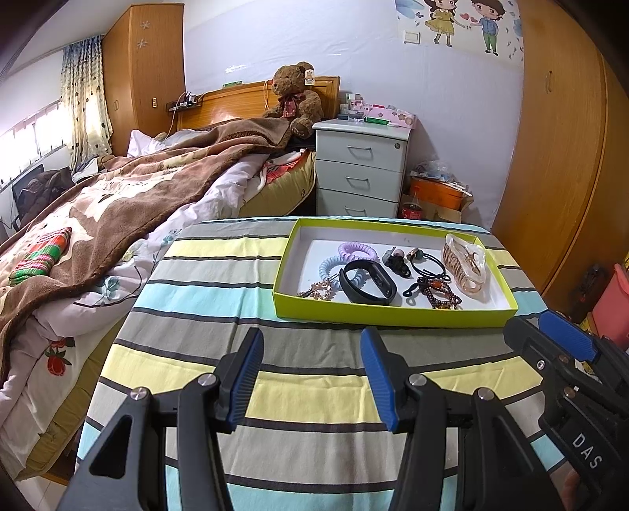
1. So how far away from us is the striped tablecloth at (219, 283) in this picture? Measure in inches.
About 11.1 in.
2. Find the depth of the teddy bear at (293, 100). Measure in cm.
It's roughly 98.8 cm from the lens.
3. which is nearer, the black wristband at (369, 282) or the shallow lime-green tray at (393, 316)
It looks like the shallow lime-green tray is nearer.
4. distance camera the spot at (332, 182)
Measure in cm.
Roughly 103.7 cm from the viewpoint.
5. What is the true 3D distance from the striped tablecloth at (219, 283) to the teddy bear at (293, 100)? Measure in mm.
About 1115 mm, straight-line.
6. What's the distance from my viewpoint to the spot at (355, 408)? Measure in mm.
Around 171 mm.
